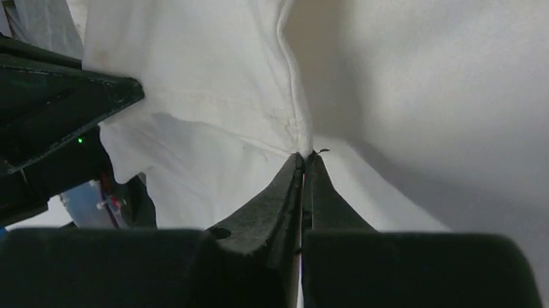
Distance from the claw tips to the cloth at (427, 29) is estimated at 6.7cm.
